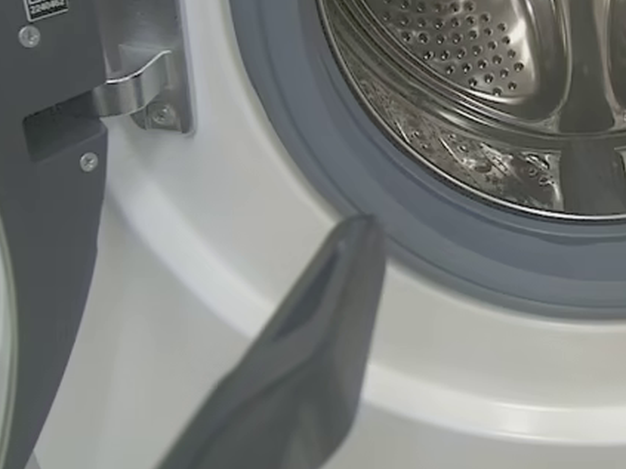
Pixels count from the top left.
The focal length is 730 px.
[INFO] depth to the surface at (49, 6): 257 mm.
[INFO] depth to the surface at (176, 238): 374 mm.
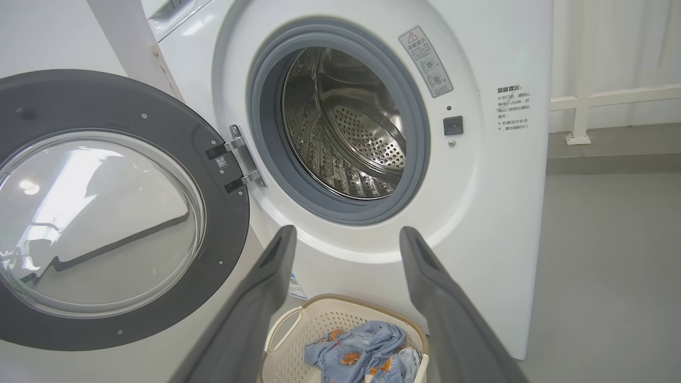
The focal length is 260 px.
[INFO] depth to the clothes at (367, 351): 443 mm.
[INFO] depth to the white rail at (585, 106): 816 mm.
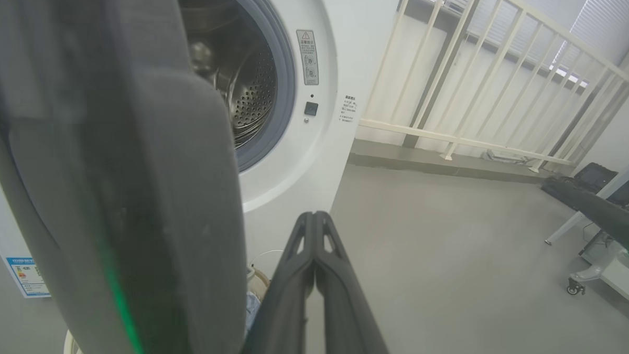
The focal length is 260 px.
[INFO] depth to the surface at (359, 84): 419 mm.
[INFO] depth to the surface at (405, 275): 766 mm.
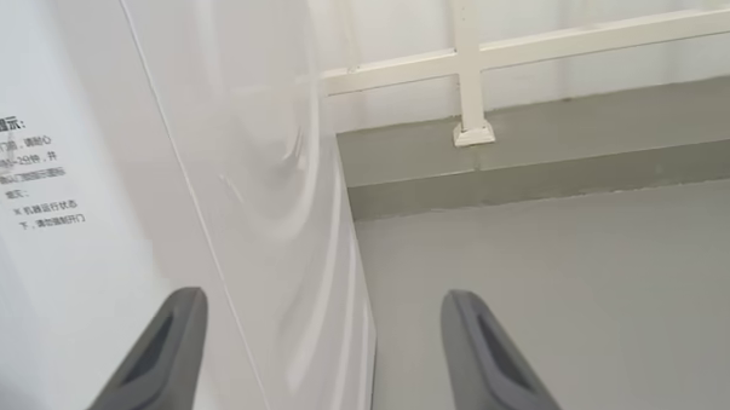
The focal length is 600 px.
[INFO] depth to the white railing at (621, 24): 976 mm.
[INFO] depth to the surface at (487, 398): 83 mm.
